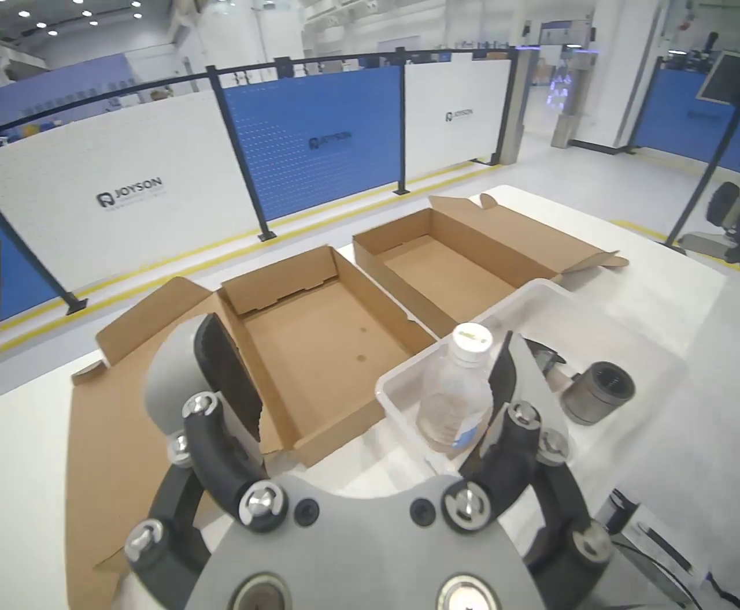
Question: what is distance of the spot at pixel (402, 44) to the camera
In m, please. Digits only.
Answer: 2.846

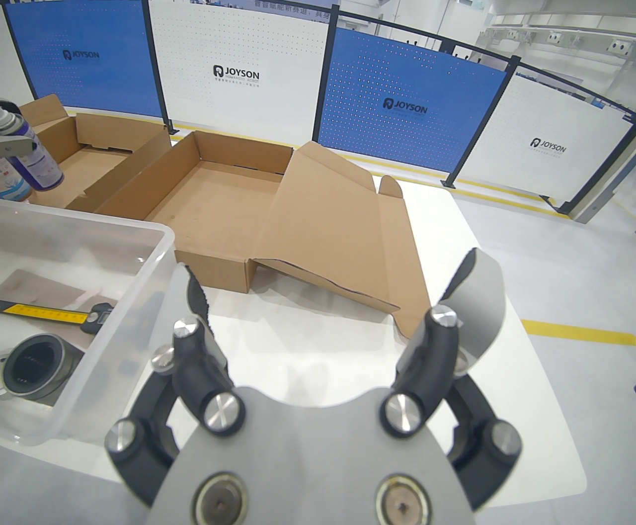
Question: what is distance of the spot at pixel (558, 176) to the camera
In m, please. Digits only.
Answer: 2.273

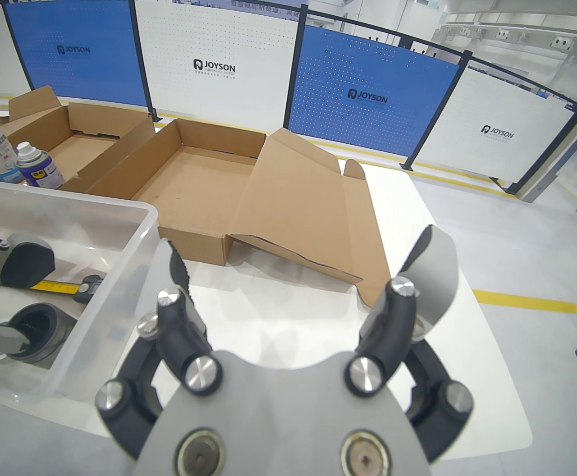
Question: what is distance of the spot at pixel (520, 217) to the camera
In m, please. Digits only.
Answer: 2.088

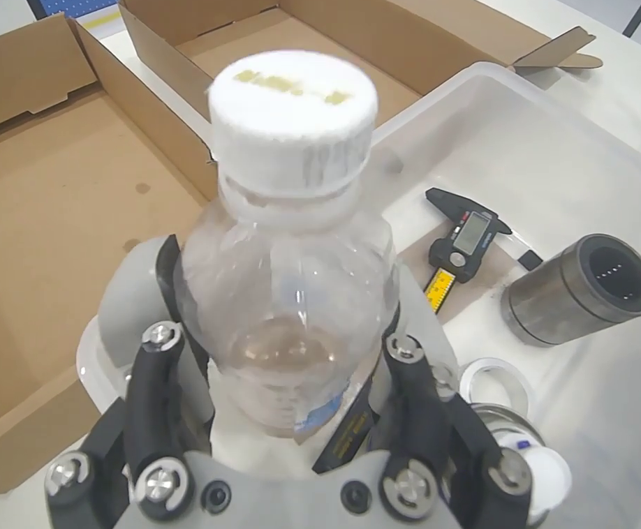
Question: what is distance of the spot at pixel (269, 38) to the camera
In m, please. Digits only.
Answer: 0.396

